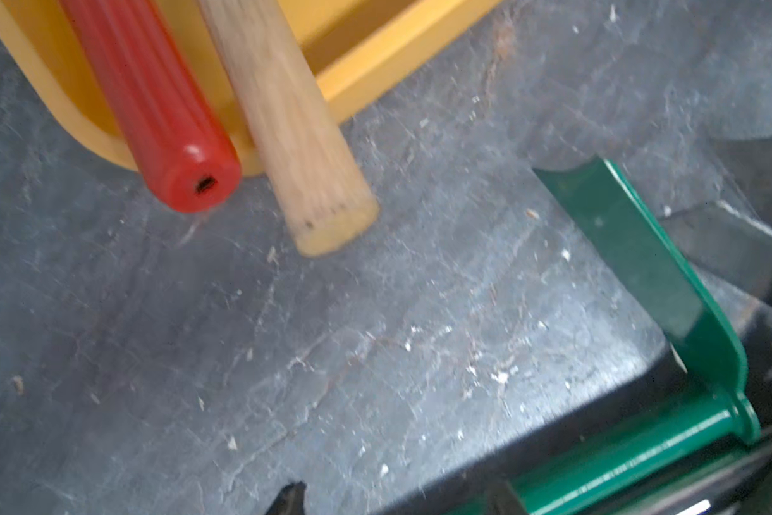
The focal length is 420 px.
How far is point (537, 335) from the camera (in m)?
0.209
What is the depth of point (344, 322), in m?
0.211
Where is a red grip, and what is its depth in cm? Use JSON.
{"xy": [181, 147], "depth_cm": 11.5}
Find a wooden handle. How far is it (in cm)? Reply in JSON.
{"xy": [329, 204], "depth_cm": 10.9}
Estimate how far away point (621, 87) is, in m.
0.210
